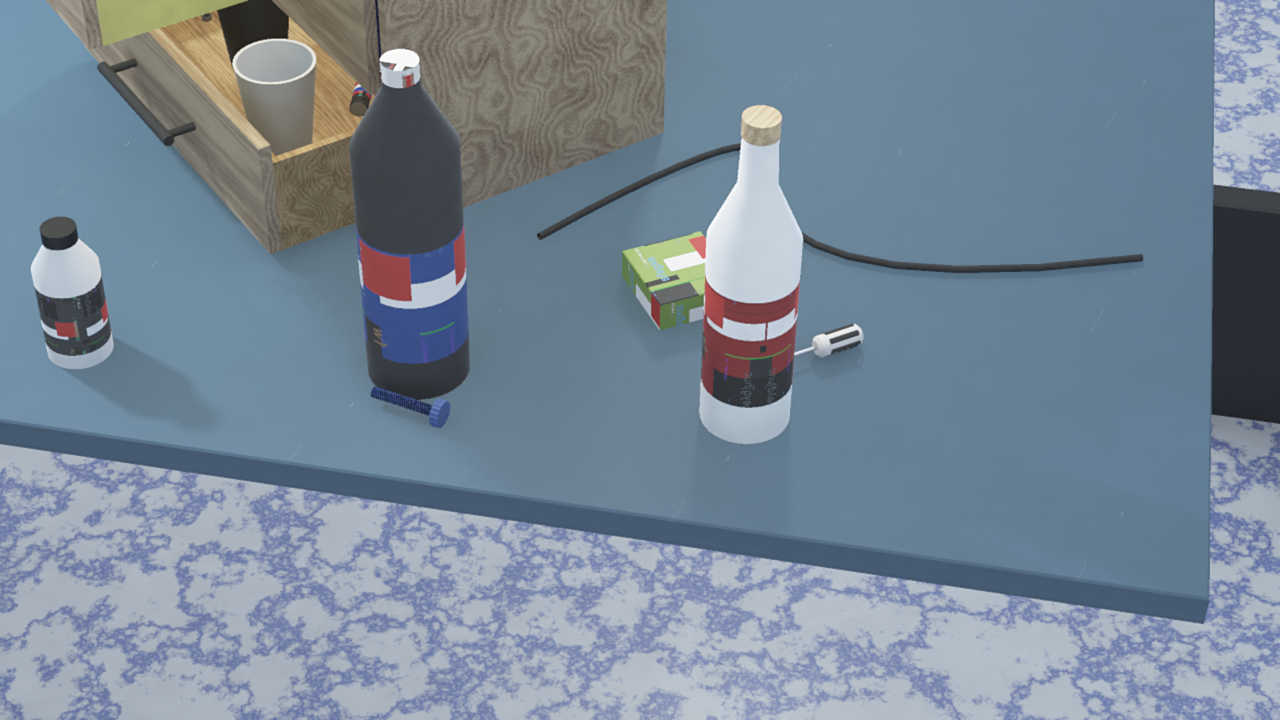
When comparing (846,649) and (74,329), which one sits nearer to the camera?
(74,329)

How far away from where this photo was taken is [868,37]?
2.376 meters

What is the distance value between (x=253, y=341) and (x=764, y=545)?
0.494 metres

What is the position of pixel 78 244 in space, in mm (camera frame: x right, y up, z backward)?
(-468, 96, -1903)

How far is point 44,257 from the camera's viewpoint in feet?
6.222

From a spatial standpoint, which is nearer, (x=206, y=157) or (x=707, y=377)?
(x=707, y=377)

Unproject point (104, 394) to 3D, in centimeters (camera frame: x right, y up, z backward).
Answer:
(-45.3, -2.9, -193.1)

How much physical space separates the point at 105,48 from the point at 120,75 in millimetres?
34

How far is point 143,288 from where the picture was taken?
204.1 centimetres

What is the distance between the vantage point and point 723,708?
2.806 meters

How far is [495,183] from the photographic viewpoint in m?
2.146

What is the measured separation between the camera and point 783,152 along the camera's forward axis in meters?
2.216

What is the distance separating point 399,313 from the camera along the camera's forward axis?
187.1 centimetres

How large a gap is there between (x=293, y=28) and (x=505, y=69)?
0.367m

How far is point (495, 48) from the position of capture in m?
2.053

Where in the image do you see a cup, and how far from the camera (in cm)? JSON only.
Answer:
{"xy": [278, 91], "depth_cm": 209.5}

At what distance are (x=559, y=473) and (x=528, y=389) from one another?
108 mm

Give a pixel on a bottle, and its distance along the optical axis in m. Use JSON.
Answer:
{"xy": [751, 295], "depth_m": 1.793}

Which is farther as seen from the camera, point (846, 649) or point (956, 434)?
point (846, 649)
